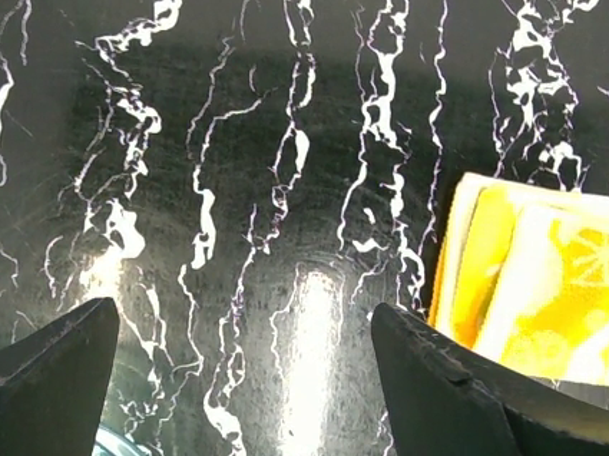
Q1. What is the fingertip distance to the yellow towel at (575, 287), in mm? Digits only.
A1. 290

